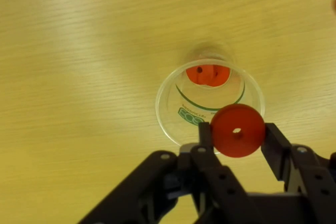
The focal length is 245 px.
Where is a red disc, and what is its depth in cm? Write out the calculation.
Pixel: (238, 117)
Edges: (235, 103), (241, 157)
Apparent size = sqrt((241 - 235)^2 + (157 - 103)^2) = 54 px
Real size: about 3.7 cm
Distance = focal length * real size / apparent size = 245 * 3.7 / 54 = 16.8 cm
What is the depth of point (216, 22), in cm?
27.9
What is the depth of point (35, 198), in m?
0.450
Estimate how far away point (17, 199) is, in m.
0.456
